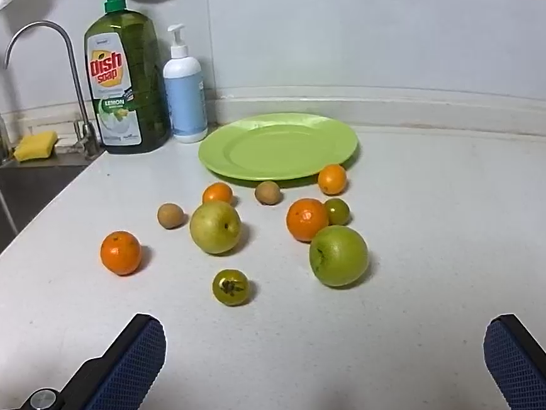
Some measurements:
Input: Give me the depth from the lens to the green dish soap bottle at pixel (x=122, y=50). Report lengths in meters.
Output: About 0.475 m
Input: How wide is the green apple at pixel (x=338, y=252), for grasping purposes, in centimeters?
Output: About 4.8 cm
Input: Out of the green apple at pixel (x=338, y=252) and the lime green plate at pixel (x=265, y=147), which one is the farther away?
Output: The lime green plate
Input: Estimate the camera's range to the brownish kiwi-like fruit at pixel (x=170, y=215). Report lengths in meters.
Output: About 0.388 m
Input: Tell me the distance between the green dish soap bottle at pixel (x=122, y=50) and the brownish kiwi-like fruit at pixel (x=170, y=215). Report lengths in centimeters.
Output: About 27.8 cm
